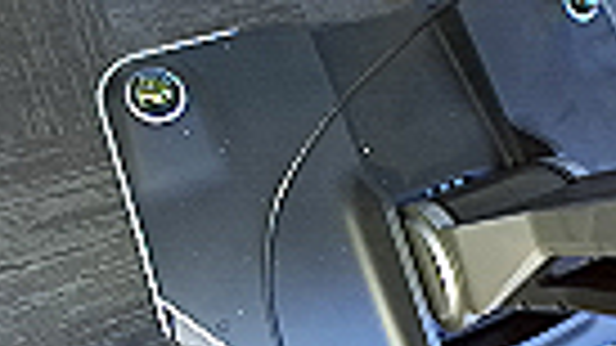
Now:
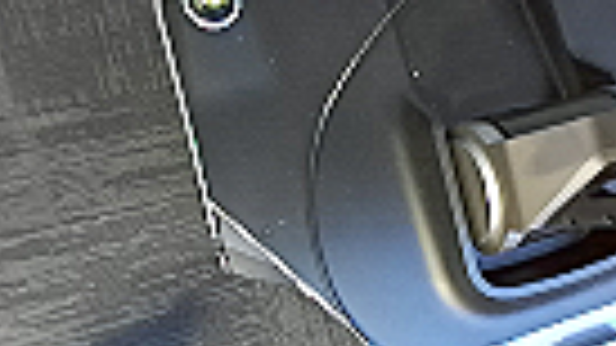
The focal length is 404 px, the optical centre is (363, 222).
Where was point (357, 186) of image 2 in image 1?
[314, 269]
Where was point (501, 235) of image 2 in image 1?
[460, 314]
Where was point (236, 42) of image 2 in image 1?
[182, 136]
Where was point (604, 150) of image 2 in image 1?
[544, 245]
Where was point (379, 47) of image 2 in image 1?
[329, 129]
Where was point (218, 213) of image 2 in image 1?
[170, 310]
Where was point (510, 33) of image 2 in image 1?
[453, 106]
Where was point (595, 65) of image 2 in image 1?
[535, 137]
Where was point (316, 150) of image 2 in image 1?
[271, 236]
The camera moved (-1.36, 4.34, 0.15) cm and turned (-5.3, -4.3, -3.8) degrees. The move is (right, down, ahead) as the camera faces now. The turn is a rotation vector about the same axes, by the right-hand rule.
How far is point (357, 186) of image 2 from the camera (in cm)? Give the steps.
In image 1: (314, 269)
Lens distortion: small
With the camera's turn undone = (314, 269) rotated by (5.3, 4.3, 3.8) degrees = (343, 229)
Disparity in y = 229 - 186 = 43 px
Pixels from centre = 229 - 222 = 7 px
Depth = (focal length * move down - pixels from centre * move ahead) / disparity = (404 * 4.34 - 7 * 0.15) / 43 = (1753.36 - 1.05) / 43 = 1752.31 / 43 = 40.8 cm
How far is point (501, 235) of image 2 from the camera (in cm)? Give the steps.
In image 1: (460, 314)
Lens distortion: small
With the camera's turn undone = (460, 314) rotated by (5.3, 4.3, 3.8) degrees = (486, 284)
Disparity in y = 284 - 235 = 49 px
Pixels from centre = 284 - 222 = 62 px
Depth = (focal length * move down - pixels from centre * move ahead) / disparity = (404 * 4.34 - 62 * 0.15) / 49 = (1753.36 - 9.3) / 49 = 1744.06 / 49 = 35.6 cm
